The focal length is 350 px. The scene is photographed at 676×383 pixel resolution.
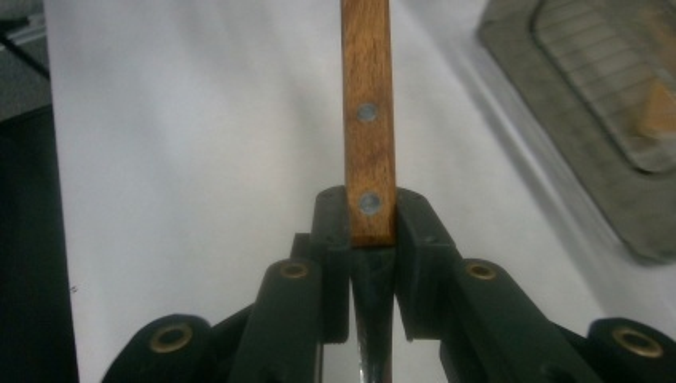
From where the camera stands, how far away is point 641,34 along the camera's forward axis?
0.620 ft

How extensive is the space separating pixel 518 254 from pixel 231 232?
13.3 centimetres

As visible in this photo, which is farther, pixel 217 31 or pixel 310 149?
pixel 217 31

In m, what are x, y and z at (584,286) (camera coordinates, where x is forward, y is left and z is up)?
(0.150, -0.108, -0.041)

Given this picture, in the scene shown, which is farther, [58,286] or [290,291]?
[58,286]

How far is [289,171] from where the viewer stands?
0.174 metres

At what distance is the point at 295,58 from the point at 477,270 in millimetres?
165

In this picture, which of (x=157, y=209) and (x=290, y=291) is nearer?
(x=290, y=291)

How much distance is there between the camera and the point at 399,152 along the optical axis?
175 millimetres

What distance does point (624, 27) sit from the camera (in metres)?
0.192

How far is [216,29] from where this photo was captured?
207mm

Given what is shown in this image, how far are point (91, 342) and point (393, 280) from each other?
0.472 ft

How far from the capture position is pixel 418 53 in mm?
195

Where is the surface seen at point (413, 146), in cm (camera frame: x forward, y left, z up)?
(17.6, -3.9, 2.4)

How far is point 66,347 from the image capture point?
177 millimetres

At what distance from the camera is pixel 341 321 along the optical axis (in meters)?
0.074

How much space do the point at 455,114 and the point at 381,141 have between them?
112 millimetres
